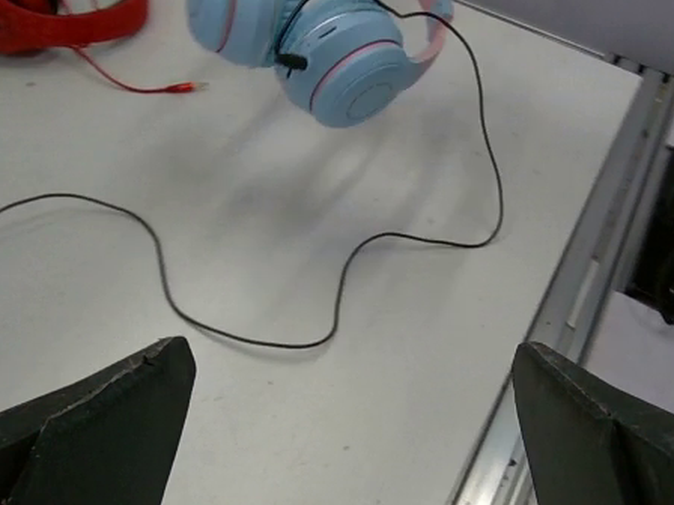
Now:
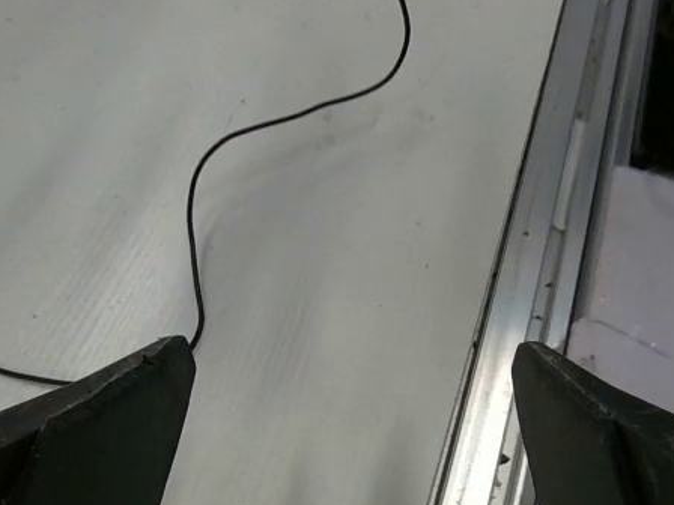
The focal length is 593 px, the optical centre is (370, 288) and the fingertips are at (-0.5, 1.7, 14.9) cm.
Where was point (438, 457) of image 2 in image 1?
[469, 454]
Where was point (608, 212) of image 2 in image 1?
[605, 319]
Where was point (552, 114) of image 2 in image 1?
[577, 253]
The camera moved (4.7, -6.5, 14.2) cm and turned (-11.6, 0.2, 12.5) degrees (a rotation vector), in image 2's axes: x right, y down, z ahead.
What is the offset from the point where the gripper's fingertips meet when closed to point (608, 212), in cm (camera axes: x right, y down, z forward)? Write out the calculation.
Same point in image 1: (605, 319)
Lens distortion: small
Corrected for the turn = (605, 319) rotated by (11.6, -0.2, -12.5) degrees = (595, 147)
Disparity in y = 147 - 212 = -65 px
Pixels from centre = 147 - 288 = -141 px
Depth = (focal length × move down - pixels from centre × move ahead) / disparity = (593 × (-6.5) - (-141) × 14.2) / (-65) = (-3854.5 - (-2002.2)) / (-65) = -1852.3 / (-65) = 28.5 cm
Right of the camera = (x - centre x) × depth / focal length = (608 - 370) × 28.5 / 593 = 11.4 cm
Down from the camera = (y - centre y) × depth / focal length = (212 - 288) × 28.5 / 593 = -3.7 cm
Offset = (right, down, depth) - fingertips = (11.4, -3.7, 28.5) - (-0.5, 1.7, 14.9) = (11.9, -5.4, 13.6) cm
Would closing now pinch that exact spot? no
